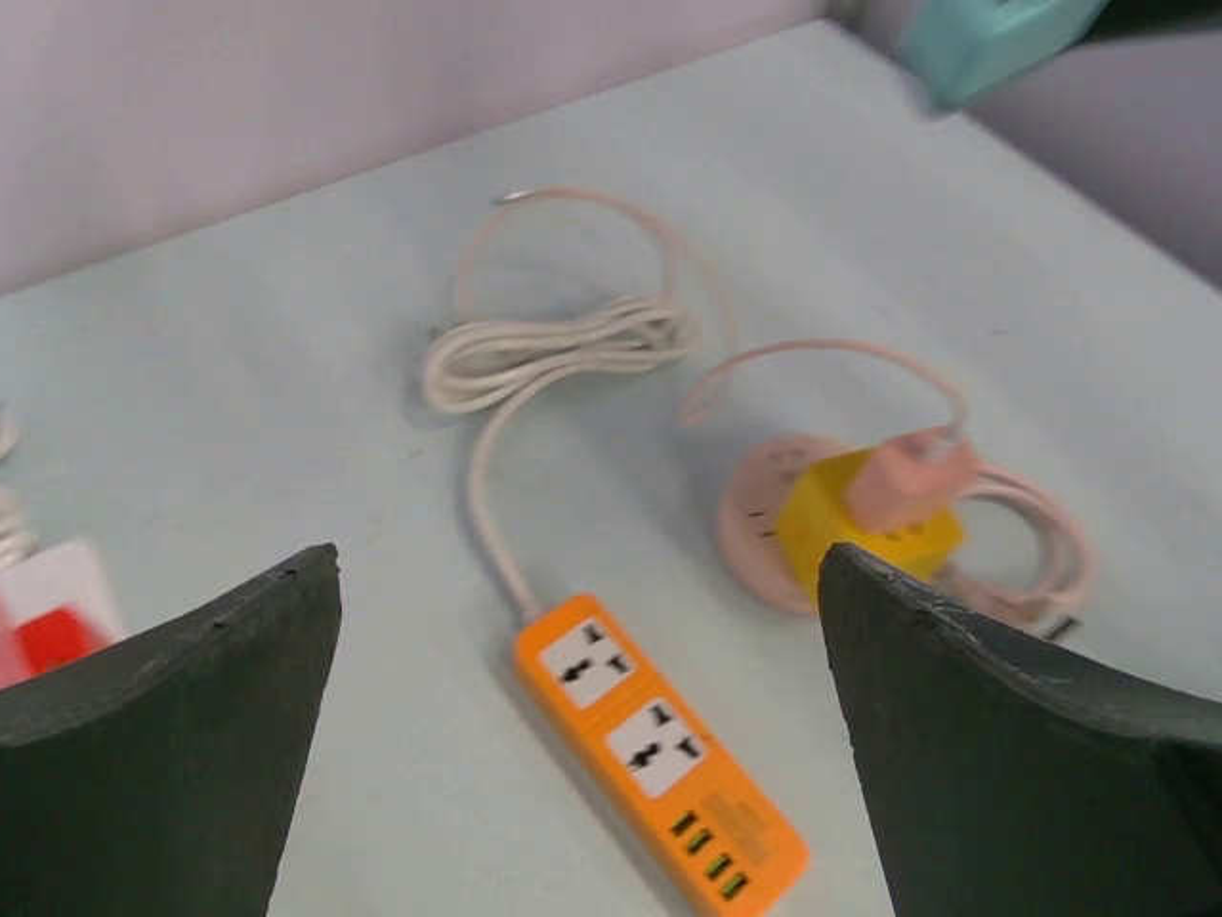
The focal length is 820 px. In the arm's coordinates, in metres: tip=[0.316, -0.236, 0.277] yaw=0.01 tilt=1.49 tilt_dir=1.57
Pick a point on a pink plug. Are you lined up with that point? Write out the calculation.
Pink plug: pixel (921, 469)
Spot straight below the gripper: (543, 849)
Gap right in the image ≈ 0.150 m
Gap up in the image ≈ 0.122 m
Image right, in the arm's axes = (cos(yaw), sin(yaw)) = (cos(0.01), sin(0.01)) = (1.000, 0.010)
Image up, in the arm's axes = (-sin(yaw), cos(yaw)) = (-0.010, 1.000)
Move = gap right · image right + gap up · image up = 0.150 · (1.000, 0.010) + 0.122 · (-0.010, 1.000) = (0.149, 0.123) m
New position = tip + move = (0.316, -0.236) + (0.149, 0.123) = (0.465, -0.113) m
Distance to move = √(0.149² + 0.123²) = 0.193 m
Lined up (within 0.02 m)? 0.193 ≥ 0.02, so no
